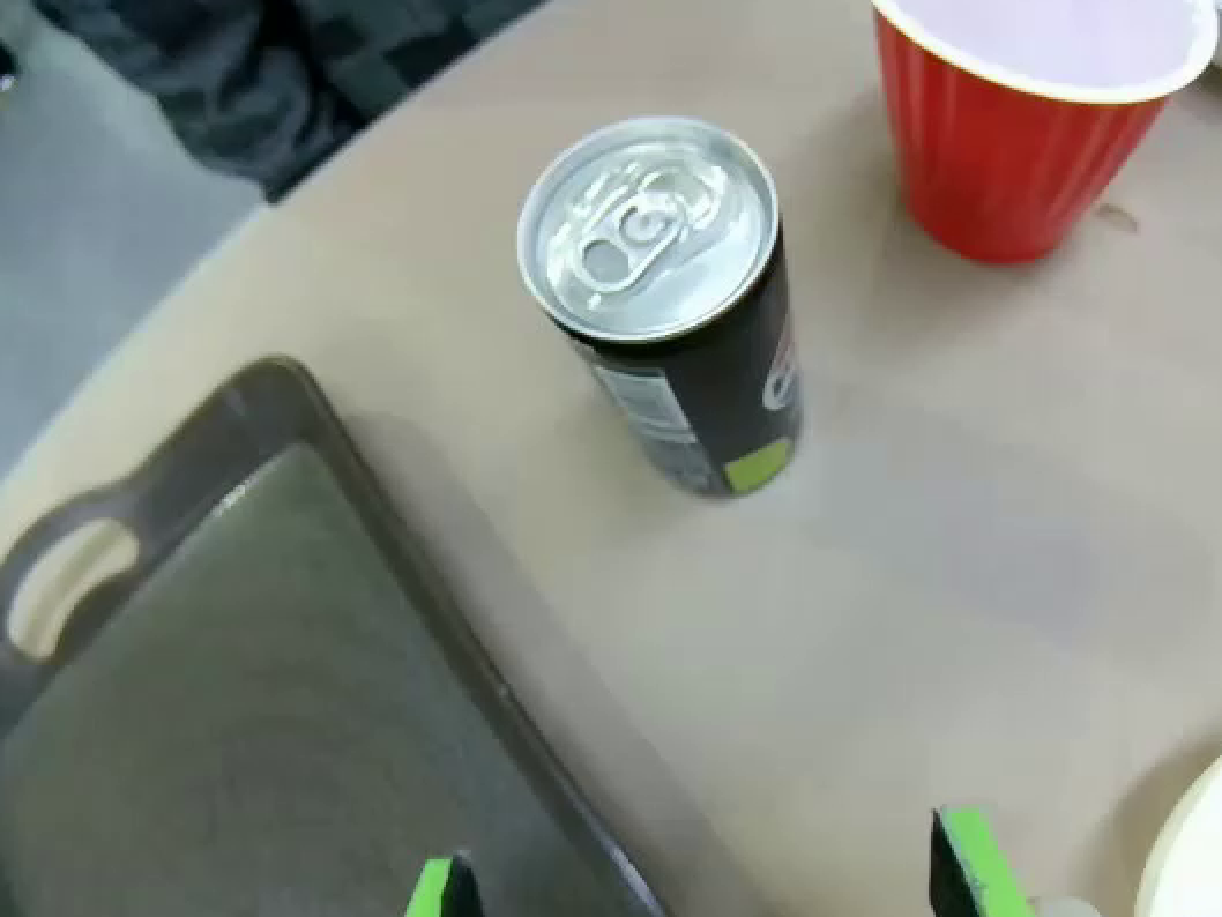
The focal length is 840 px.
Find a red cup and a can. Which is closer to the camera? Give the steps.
Red cup: pixel (1006, 153), depth ~ 18.5 cm
Can: pixel (652, 227), depth ~ 15.0 cm
Compare the depths: 15.0 < 18.5
Closer: can
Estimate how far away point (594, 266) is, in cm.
15.2
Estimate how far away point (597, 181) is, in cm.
15.5
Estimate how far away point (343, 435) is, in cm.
24.5
